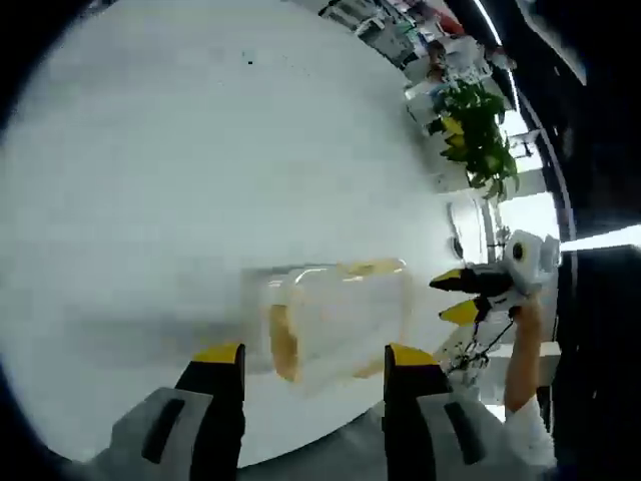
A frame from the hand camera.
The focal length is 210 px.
### Estimate the real-world distance between the spot at (214, 197) and the spot at (459, 170). (Unit: centimeters) Tell me briefly.
Approximately 64.2 centimeters.

### what's the gap in depth from the spot at (214, 197) to the spot at (332, 226)
(Unit: centimeters) Tell me briefly.
Approximately 9.1 centimeters.

### Quick one: depth of the spot at (459, 170) in centimeters? Tell me briefly.
The spot at (459, 170) sits about 50.4 centimeters away.

### how far apart the spot at (332, 226) and the spot at (176, 210)
(Unit: centimeters) Tell me briefly.
About 18.9 centimeters, straight-line.

